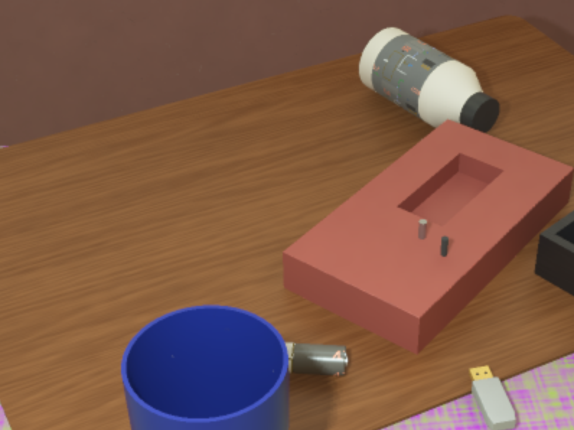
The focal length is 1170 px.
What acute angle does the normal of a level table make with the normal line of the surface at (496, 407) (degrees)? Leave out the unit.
1
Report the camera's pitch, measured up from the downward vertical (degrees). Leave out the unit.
53
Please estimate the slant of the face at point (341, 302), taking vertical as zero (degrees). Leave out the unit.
0
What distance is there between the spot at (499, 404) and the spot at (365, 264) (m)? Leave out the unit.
0.127
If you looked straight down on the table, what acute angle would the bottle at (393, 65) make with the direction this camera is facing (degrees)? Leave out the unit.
37
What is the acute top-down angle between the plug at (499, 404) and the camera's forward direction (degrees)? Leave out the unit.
10
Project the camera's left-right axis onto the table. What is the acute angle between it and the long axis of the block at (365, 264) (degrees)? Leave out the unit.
51
